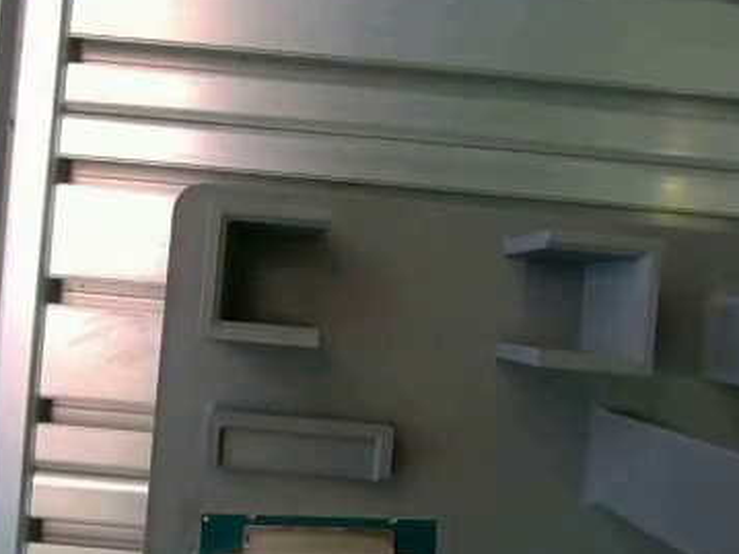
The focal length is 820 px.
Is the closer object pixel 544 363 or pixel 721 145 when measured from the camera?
pixel 544 363

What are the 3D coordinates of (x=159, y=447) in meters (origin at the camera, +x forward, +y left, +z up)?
(0.253, 0.067, -0.055)

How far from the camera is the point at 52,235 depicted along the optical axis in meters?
0.258

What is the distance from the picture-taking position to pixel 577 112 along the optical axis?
0.282m

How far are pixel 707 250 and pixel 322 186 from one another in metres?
0.128

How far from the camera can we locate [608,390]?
10.89 inches

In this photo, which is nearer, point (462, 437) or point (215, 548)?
point (215, 548)

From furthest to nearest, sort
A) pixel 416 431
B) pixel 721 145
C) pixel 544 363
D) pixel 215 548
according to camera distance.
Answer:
1. pixel 721 145
2. pixel 416 431
3. pixel 544 363
4. pixel 215 548

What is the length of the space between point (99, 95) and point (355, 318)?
4.38 inches

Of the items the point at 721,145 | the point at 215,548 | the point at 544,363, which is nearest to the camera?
the point at 215,548

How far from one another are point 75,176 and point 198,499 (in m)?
0.113

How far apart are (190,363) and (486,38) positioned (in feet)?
0.473

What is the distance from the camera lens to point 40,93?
256 millimetres

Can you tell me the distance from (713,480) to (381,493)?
99 millimetres

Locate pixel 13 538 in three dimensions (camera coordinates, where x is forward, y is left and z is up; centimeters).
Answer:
(25.4, 11.7, -8.7)

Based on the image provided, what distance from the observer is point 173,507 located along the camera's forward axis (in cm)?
25.4

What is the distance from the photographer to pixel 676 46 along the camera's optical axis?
28.7 centimetres

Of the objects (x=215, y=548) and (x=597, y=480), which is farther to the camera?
(x=597, y=480)

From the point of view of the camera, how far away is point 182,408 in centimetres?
25.5

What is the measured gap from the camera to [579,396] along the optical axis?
0.275 meters

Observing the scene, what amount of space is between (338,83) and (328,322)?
0.079 m

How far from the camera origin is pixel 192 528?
255mm

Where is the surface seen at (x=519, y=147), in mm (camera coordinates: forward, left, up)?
(280, -49, 43)
